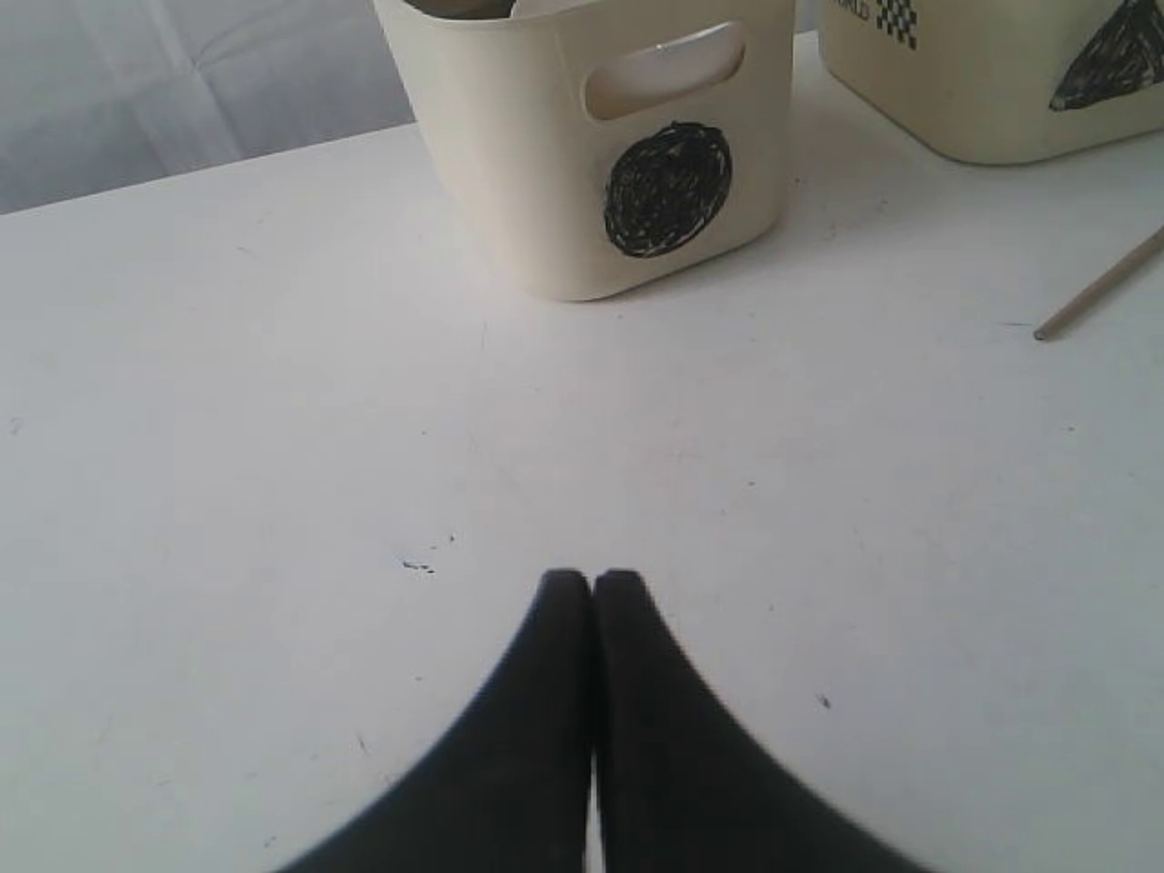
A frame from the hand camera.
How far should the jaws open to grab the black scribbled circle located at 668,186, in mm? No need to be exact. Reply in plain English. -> Edge to edge, the black scribbled circle located at 668,186 spans 68 millimetres.
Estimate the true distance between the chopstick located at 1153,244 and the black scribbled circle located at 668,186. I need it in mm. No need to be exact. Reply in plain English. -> Taking depth into account, the chopstick located at 1153,244 and the black scribbled circle located at 668,186 are 223 millimetres apart.
